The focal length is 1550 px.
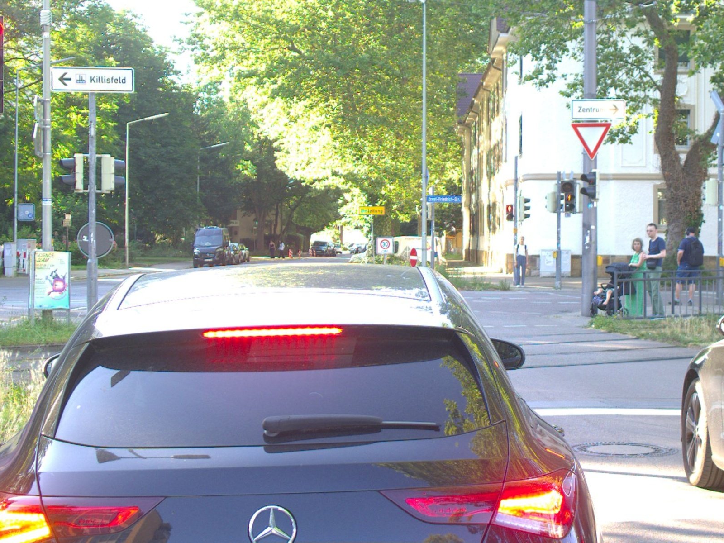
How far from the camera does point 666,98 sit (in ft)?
159

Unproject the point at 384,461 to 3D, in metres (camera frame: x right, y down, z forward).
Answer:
(0.05, 0.46, 3.76)

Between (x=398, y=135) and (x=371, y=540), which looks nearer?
(x=371, y=540)

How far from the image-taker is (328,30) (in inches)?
2450

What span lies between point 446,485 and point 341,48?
2346 inches

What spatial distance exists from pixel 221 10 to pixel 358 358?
209 ft

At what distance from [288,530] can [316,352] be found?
64 centimetres

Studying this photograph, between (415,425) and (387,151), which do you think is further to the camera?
(387,151)

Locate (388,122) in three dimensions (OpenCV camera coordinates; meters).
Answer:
(1.05, -5.89, 61.78)

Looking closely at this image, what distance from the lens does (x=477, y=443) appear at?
383 cm

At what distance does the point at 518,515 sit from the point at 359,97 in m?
63.8

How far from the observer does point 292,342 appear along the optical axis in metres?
4.01

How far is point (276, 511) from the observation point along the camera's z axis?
3575 millimetres

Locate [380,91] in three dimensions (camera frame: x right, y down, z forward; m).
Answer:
(0.74, -7.17, 62.23)

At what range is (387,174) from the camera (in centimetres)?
6272

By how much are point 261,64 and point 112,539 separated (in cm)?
6478

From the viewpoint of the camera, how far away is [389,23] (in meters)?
63.3

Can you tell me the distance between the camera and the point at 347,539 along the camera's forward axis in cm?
366

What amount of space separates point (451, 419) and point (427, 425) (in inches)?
2.4

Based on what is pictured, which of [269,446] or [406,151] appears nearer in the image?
[269,446]

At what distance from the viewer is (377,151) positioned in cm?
6351
